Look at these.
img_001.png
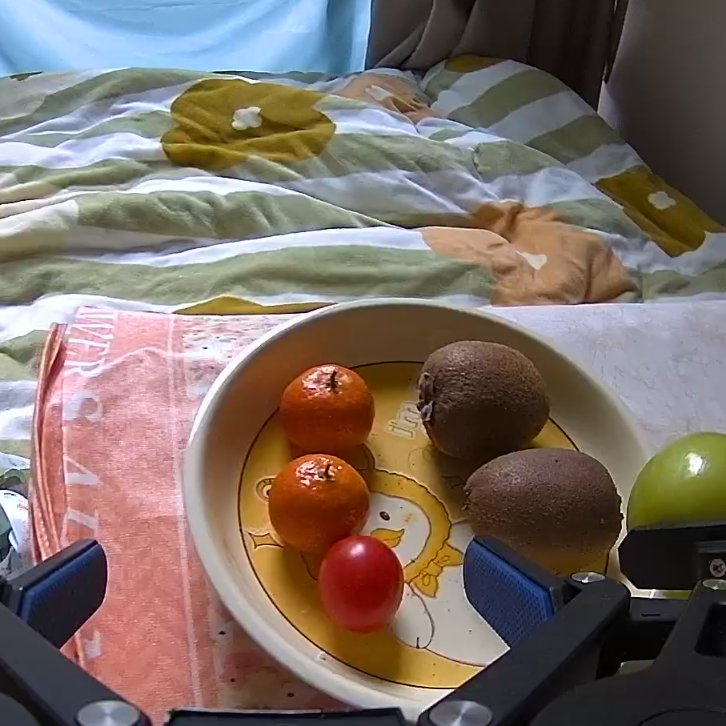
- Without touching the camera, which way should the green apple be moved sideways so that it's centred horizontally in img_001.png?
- Left.
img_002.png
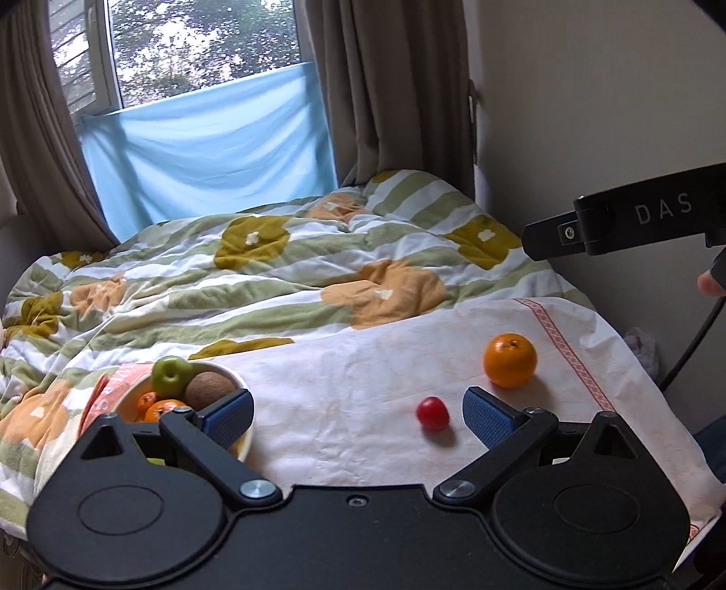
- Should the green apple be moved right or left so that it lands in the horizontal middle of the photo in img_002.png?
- Right.
